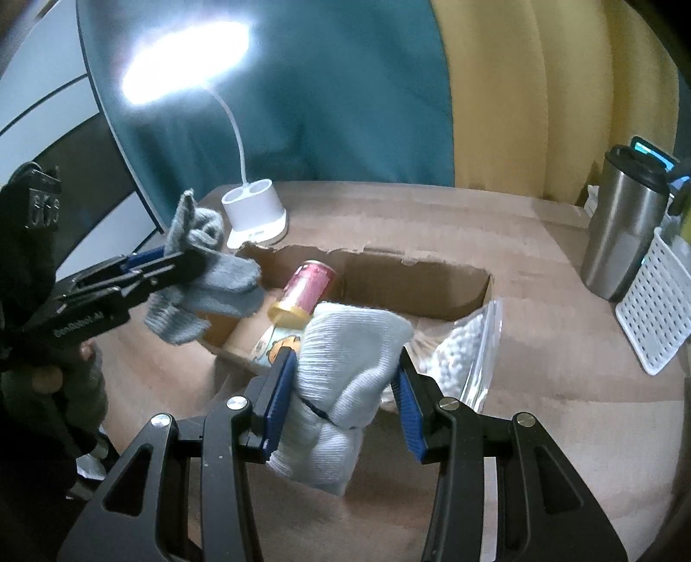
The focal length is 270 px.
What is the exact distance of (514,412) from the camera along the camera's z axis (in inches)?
6.42

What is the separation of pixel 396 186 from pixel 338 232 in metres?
0.163

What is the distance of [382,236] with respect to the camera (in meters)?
0.356

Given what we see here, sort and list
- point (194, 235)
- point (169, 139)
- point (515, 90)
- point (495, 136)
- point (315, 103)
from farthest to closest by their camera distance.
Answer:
point (169, 139) > point (315, 103) > point (495, 136) > point (515, 90) > point (194, 235)

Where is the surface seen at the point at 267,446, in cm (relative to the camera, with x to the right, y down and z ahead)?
(-2.1, 4.8, 6.5)

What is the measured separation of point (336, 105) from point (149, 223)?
542mm

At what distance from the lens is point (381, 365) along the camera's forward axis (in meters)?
0.105

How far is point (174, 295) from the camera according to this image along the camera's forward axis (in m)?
0.155

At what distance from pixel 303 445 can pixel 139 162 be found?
67.9cm

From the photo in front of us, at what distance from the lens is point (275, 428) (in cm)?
7.5

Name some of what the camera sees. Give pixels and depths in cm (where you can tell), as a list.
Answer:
- white perforated basket (657, 316)
- printed packet (277, 346)
- steel tumbler (622, 234)
- wooden table (540, 389): 16.6 cm
- cardboard box (389, 273): 22.8 cm
- grey socks (207, 290): 16.2 cm

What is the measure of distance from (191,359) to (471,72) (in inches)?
20.47

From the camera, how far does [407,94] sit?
319 mm

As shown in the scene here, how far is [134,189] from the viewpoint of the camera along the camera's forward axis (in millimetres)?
487

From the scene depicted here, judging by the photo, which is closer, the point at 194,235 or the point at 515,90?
the point at 194,235

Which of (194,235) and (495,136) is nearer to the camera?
(194,235)

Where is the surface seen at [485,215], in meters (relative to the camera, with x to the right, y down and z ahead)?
(0.216, -0.099, 0.343)

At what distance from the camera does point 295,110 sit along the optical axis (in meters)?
0.406
